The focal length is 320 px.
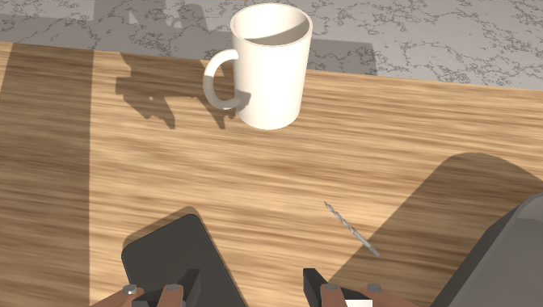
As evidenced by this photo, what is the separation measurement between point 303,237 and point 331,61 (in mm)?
1378

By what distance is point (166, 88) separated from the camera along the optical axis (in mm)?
390

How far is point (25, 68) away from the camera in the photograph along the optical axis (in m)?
0.405

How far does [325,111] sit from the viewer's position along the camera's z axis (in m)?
0.376

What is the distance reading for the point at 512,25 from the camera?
1.773 meters

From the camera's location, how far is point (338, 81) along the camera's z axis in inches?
16.14

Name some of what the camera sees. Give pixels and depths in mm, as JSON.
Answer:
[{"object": "phone", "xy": [172, 260], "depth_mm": 254}, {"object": "mug", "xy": [265, 66], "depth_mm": 287}]

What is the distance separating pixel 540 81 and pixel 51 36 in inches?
94.05

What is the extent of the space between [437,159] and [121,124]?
0.346 m

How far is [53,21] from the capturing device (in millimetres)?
1683

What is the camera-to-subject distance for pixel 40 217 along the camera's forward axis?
278mm

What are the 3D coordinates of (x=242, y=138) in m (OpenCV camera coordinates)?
(-0.032, -0.017, 0.345)

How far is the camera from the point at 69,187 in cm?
29.8

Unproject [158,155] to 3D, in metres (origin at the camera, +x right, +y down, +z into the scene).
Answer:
(-0.119, 0.002, 0.327)

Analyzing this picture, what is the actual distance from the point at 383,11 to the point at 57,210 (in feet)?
6.425
